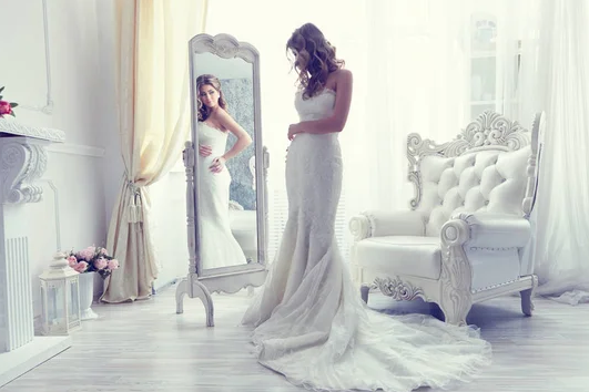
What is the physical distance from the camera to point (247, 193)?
357cm

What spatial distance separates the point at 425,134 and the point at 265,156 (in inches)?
54.0

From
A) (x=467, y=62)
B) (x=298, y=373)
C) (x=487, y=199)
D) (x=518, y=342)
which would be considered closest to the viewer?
(x=298, y=373)

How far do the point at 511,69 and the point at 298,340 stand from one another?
271cm

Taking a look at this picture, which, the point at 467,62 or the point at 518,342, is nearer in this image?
the point at 518,342

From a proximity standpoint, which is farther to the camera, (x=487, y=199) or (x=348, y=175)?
(x=348, y=175)

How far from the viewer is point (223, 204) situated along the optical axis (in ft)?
11.4

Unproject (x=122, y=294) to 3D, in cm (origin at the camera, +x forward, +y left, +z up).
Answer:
(391, 124, -71)

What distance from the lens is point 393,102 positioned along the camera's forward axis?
414 cm

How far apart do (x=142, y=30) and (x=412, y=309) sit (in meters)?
2.76

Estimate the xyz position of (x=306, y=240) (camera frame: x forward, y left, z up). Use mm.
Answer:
(2946, -67, -246)

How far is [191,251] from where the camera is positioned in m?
3.33

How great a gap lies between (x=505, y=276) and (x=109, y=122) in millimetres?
3076

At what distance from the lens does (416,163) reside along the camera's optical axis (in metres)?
3.84

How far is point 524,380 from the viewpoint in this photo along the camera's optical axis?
85.3 inches

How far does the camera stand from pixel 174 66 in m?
4.09

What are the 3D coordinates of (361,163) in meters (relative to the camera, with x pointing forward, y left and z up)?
(4.33, -0.54, 0.26)

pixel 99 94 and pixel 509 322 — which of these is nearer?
pixel 509 322

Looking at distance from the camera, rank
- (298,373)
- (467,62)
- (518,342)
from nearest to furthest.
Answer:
(298,373), (518,342), (467,62)

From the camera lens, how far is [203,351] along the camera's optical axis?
2.69 meters

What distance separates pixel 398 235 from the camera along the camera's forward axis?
356 centimetres

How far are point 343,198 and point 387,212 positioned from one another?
79 centimetres

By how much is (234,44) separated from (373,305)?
6.42 feet
